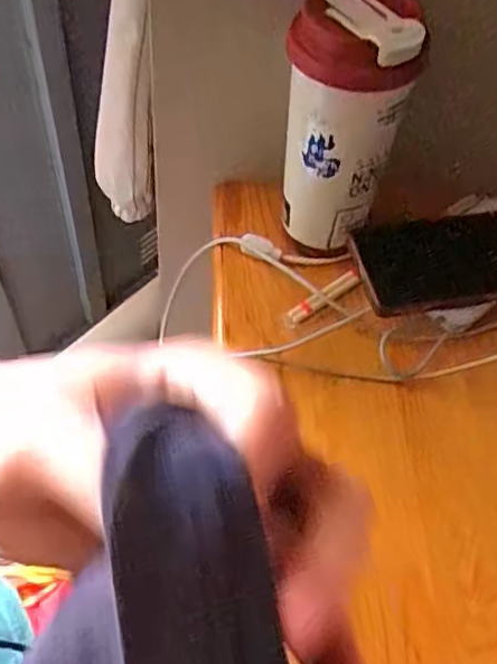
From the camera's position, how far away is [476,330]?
1.655 ft

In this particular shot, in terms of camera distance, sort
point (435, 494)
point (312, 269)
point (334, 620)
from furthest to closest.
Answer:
point (312, 269)
point (435, 494)
point (334, 620)

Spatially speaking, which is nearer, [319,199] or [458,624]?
[458,624]

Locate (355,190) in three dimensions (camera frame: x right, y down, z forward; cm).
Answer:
(7.9, -10.4, 47.3)

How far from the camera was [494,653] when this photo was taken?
373 millimetres

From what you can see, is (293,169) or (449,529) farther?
(293,169)

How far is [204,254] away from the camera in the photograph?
0.55 meters

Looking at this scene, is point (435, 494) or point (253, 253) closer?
point (435, 494)

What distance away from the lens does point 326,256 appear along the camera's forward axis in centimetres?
52.9

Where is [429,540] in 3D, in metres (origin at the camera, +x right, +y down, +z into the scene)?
(0.112, 0.128, 0.403)

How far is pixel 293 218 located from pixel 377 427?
7.06 inches

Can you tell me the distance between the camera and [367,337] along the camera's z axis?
0.47 m

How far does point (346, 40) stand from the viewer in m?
0.40

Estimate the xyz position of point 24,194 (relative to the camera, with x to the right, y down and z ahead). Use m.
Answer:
(-0.269, -0.165, 0.770)

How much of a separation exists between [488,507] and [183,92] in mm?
444

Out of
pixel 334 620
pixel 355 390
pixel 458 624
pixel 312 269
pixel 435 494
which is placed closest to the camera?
pixel 334 620

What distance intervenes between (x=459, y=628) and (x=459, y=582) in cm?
2.6

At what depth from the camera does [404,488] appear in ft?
1.38

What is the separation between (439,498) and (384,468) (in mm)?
39

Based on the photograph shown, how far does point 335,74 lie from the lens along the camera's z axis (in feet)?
1.38

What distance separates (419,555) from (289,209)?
0.885 feet

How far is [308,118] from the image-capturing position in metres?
0.43

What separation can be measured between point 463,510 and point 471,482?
21 mm
